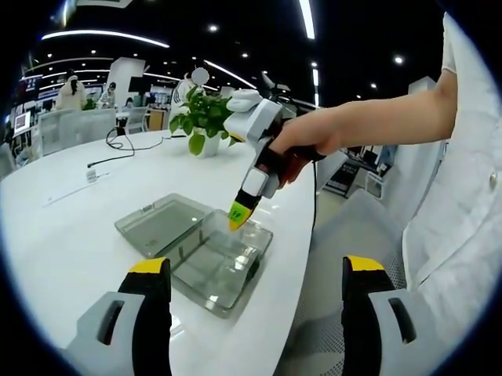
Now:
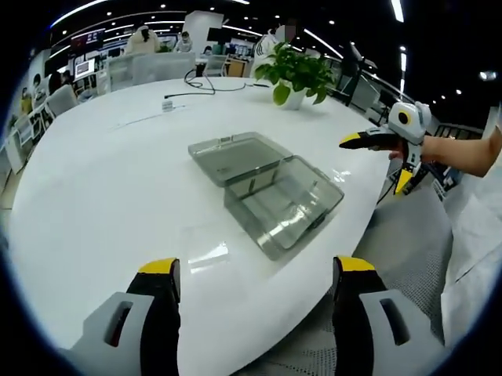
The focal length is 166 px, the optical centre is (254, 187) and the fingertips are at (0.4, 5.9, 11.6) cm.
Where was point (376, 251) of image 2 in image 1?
[324, 274]
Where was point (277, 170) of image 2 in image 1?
[201, 230]
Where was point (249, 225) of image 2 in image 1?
[190, 294]
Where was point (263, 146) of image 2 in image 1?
[185, 207]
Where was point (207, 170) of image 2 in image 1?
[136, 246]
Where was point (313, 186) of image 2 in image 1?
[241, 234]
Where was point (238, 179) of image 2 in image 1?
[166, 250]
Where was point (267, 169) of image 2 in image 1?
[191, 232]
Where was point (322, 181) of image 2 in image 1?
[248, 226]
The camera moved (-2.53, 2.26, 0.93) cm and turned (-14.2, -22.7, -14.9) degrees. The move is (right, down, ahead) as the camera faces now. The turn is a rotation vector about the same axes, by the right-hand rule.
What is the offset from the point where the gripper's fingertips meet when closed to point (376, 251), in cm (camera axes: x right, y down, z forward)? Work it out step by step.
Match in image 1: (324, 274)
Lens distortion: too large to triangulate
Estimated depth ≈ 21.3 cm
Right of the camera ≈ 21.0 cm
Down from the camera ≈ 11.0 cm
Offset = (right, down, depth) - fingertips = (21.0, 11.0, 21.3) - (0.4, 5.9, 11.6) = (20.6, 5.1, 9.7) cm
Would the fingertips close on that exact spot? no
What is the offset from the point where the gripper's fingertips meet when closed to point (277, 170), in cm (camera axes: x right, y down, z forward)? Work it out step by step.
Match in image 1: (201, 230)
Lens distortion: too large to triangulate
Estimated depth ≈ 28.7 cm
Right of the camera = (x - centre x) × depth / focal length = (277 - 254) × 28.7 / 166 = 4.0 cm
Down from the camera = (y - centre y) × depth / focal length = (170 - 187) × 28.7 / 166 = -2.9 cm
Offset = (right, down, depth) - fingertips = (4.0, -2.9, 28.7) - (0.4, 5.9, 11.6) = (3.6, -8.8, 17.1) cm
Would the fingertips close on that exact spot? no
